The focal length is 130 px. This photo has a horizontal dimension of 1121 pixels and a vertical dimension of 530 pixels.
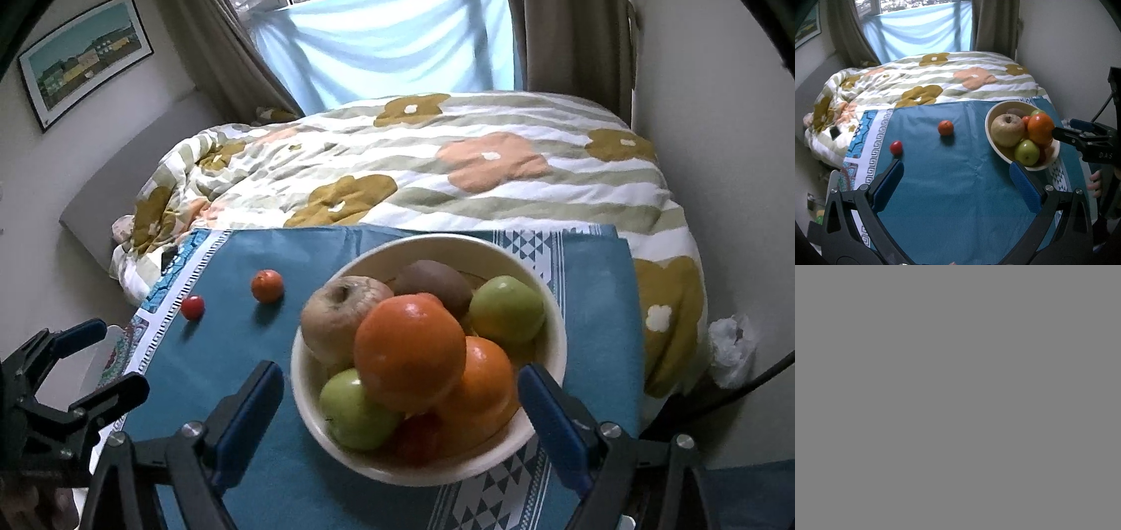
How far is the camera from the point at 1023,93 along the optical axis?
0.676 metres

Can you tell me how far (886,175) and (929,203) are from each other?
0.521ft

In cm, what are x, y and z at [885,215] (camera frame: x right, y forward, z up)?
(-14.3, 16.9, -18.0)

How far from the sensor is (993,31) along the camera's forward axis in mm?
1040

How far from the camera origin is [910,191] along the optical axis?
0.681 feet

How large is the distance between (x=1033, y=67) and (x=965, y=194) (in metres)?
1.242

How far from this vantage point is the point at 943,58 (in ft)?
3.278

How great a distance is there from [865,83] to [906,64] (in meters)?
0.414

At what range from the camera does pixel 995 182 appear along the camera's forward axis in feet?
0.713

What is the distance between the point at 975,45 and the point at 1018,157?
1.414m

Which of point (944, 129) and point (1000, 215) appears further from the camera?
point (944, 129)

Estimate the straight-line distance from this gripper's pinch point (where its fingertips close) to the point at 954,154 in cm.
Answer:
13.5

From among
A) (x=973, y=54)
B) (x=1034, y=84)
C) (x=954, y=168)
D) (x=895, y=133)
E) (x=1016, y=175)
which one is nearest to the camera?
(x=1016, y=175)

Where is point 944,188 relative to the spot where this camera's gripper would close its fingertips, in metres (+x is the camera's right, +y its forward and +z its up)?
(-0.023, 0.084, -0.086)

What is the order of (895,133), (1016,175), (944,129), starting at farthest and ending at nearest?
(895,133)
(944,129)
(1016,175)

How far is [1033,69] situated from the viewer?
957 millimetres

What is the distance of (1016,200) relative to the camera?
0.190 m

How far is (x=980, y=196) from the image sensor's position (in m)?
0.202

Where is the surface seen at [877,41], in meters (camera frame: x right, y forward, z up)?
(-0.991, 1.052, 1.031)

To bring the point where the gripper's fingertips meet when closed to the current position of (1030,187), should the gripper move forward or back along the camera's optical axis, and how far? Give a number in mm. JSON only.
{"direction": "back", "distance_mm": 62}

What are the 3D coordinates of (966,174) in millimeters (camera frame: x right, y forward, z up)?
(19, 232, -98)

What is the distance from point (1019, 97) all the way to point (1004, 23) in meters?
1.013

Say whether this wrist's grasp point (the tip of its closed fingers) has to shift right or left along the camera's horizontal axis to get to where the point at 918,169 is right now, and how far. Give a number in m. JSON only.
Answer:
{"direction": "left", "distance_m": 0.080}

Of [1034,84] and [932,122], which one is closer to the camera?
[932,122]

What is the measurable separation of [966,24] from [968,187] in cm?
156.9

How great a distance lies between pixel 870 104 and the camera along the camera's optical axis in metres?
0.688
